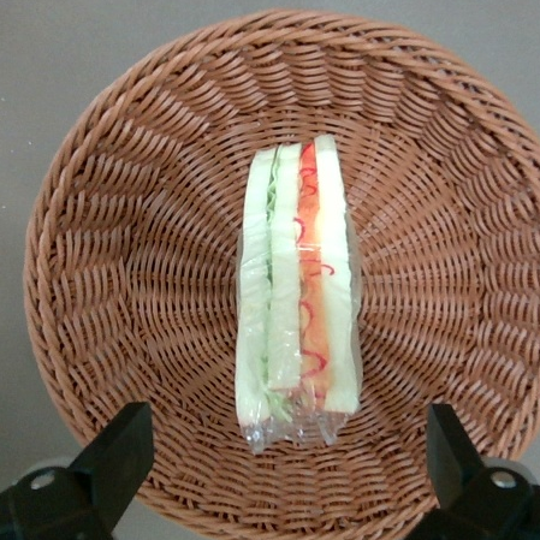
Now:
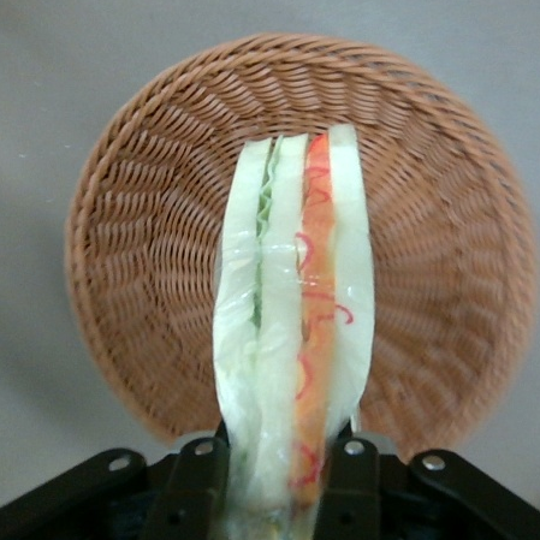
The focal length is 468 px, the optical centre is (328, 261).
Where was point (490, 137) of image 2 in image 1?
[529, 132]
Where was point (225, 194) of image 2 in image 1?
[221, 198]
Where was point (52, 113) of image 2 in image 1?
[13, 104]
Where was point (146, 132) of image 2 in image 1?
[131, 122]
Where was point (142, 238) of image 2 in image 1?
[119, 250]
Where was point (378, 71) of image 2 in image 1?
[407, 55]
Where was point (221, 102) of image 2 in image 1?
[221, 91]
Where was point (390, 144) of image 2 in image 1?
[408, 145]
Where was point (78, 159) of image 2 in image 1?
[43, 158]
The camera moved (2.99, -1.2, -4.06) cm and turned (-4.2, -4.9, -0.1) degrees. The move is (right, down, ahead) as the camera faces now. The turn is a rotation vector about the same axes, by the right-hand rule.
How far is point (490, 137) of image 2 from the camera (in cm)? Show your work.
Same point in image 1: (529, 132)
Lens distortion: small
With the camera's turn undone = (529, 132) rotated by (4.2, 4.9, 0.1) degrees = (584, 88)
Disparity in x = 584 − 490 = 94 px
Pixels from centre = 584 − 328 = 256 px
Depth = (focal length × move right − pixels from centre × move ahead) / disparity = (468 × 2.99 − 256 × (-4.06)) / 94 = (1399.32 − (-1039.36)) / 94 = 2438.68 / 94 = 25.9 cm
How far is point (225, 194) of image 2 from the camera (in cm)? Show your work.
Same point in image 1: (221, 198)
Lens distortion: small
With the camera's turn undone = (221, 198) rotated by (4.2, 4.9, 0.1) degrees = (261, 164)
Disparity in x = 261 − 225 = 36 px
Pixels from centre = 261 − 328 = -67 px
Depth = (focal length × move right − pixels from centre × move ahead) / disparity = (468 × 2.99 − (-67) × (-4.06)) / 36 = (1399.32 − 272.02) / 36 = 1127.3 / 36 = 31.3 cm
